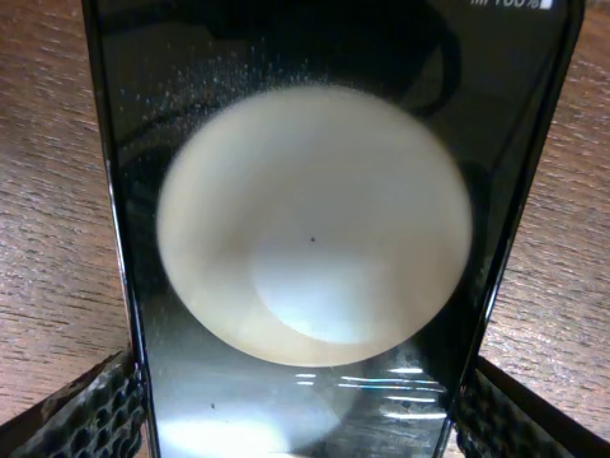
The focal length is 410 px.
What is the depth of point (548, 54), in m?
0.06
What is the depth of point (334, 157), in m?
0.07
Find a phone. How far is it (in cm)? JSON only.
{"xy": [461, 59], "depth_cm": 6.0}
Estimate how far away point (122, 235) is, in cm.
7.5
